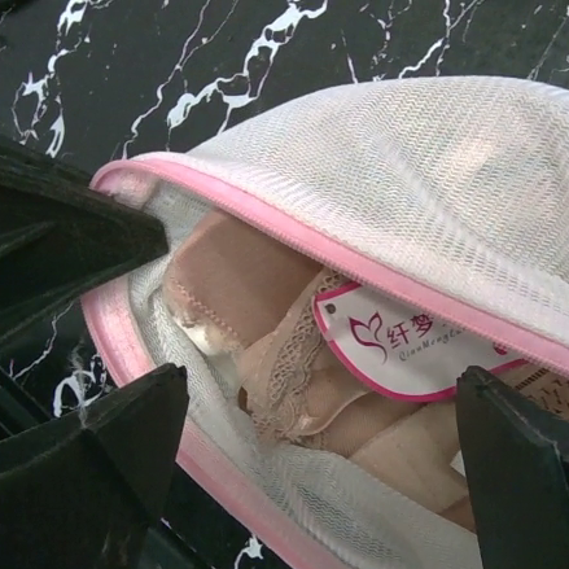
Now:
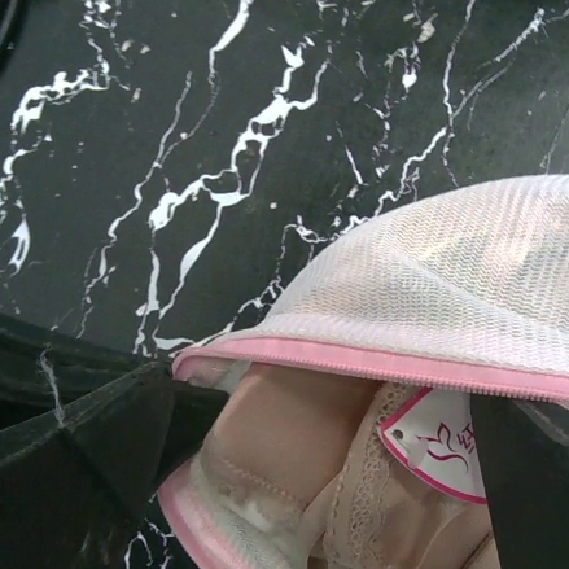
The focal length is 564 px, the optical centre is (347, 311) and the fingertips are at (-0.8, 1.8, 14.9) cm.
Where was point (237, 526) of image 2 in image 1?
[184, 344]
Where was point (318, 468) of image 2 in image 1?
[261, 316]
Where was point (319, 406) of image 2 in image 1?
[264, 257]
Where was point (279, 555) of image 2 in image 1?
[213, 379]
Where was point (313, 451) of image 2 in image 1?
[258, 300]
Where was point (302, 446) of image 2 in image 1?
[250, 293]
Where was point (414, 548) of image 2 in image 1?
[327, 410]
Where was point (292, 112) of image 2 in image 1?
[302, 20]
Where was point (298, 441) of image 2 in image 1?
[247, 287]
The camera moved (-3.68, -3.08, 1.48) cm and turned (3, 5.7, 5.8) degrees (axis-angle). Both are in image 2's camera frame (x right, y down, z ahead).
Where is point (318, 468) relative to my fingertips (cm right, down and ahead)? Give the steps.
Match in image 1: (261, 316)
Lens distortion: small
Corrected for the turn = (261, 316) rotated by (-3, -5.7, -5.8) degrees = (205, 358)
Shift in x = 205 - 318 = -113 px
Pixels from centre = 205 - 347 = -142 px
Depth = (focal length × move right - pixels from centre × move ahead) / shift = (564 × (-3.68) - (-142) × 1.48) / (-113) = (-2075.52 - (-210.16)) / (-113) = -1865.36 / (-113) = 16.5 cm
Right of the camera = (x - centre x) × depth / focal length = (318 - 347) × 16.5 / 564 = -0.8 cm
Down from the camera = (y - centre y) × depth / focal length = (468 - 311) × 16.5 / 564 = 4.6 cm
From the fingertips = (right, down, depth) - fingertips = (-0.8, 4.6, 16.5) - (-0.8, 1.8, 14.9) = (0.0, 2.8, 1.6) cm
Between the fingers? no
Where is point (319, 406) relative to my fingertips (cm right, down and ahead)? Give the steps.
Match in image 1: (264, 257)
Lens distortion: small
Corrected for the turn = (264, 257) rotated by (-3, -5.7, -5.8) degrees = (202, 298)
Shift in x = 202 - 319 = -117 px
Pixels from centre = 202 - 347 = -145 px
Depth = (focal length × move right - pixels from centre × move ahead) / shift = (564 × (-3.68) - (-145) × 1.48) / (-117) = (-2075.52 - (-214.6)) / (-117) = -1860.92 / (-117) = 15.9 cm
Right of the camera = (x - centre x) × depth / focal length = (319 - 347) × 15.9 / 564 = -0.8 cm
Down from the camera = (y - centre y) × depth / focal length = (406 - 311) × 15.9 / 564 = 2.7 cm
From the fingertips = (right, down, depth) - fingertips = (-0.8, 2.7, 15.9) - (-0.8, 1.8, 14.9) = (0.0, 0.9, 1.0) cm
Between the fingers? maybe
